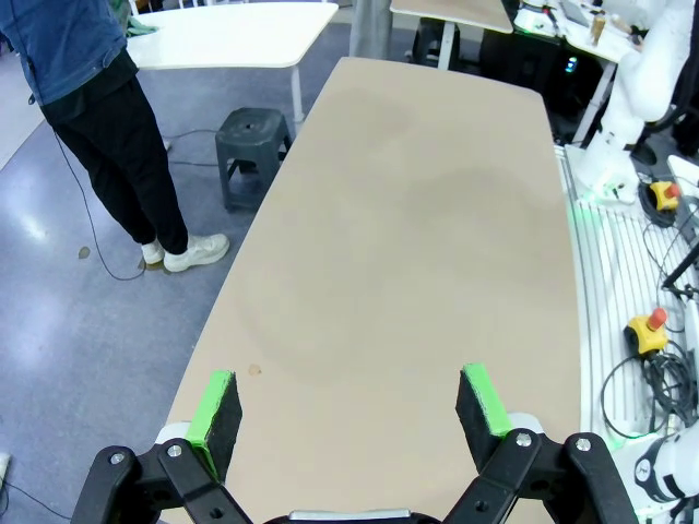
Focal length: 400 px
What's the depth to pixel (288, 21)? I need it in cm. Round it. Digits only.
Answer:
125
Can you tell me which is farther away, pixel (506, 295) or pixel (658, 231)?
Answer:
pixel (658, 231)
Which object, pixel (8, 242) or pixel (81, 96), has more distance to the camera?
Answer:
pixel (8, 242)
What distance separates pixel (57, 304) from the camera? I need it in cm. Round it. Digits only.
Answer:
158
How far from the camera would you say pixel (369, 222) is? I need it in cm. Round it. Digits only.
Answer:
71
